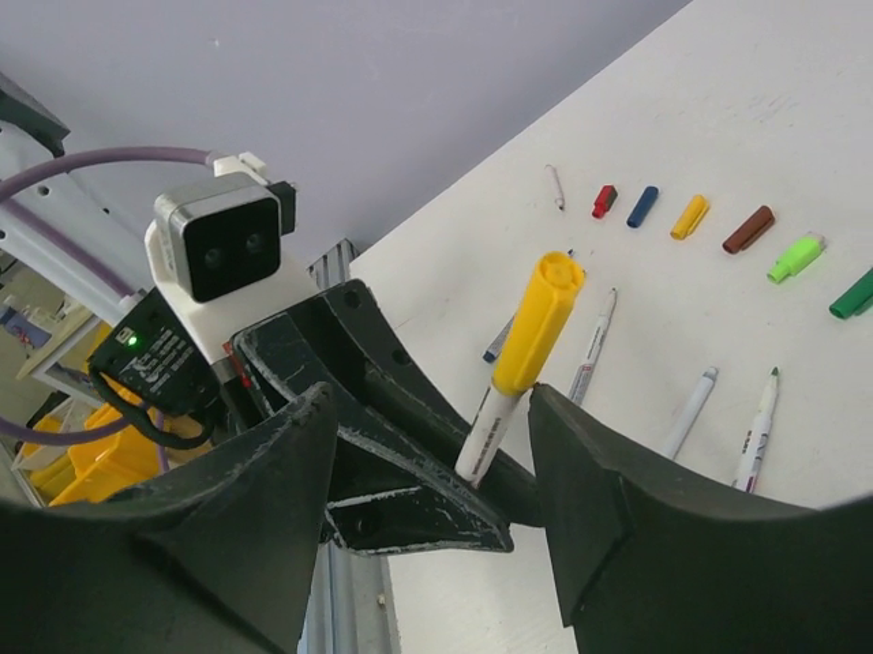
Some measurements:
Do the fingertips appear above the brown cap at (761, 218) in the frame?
Nope
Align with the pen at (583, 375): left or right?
Right
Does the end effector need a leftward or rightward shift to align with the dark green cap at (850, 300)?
Right
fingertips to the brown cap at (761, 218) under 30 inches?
Yep
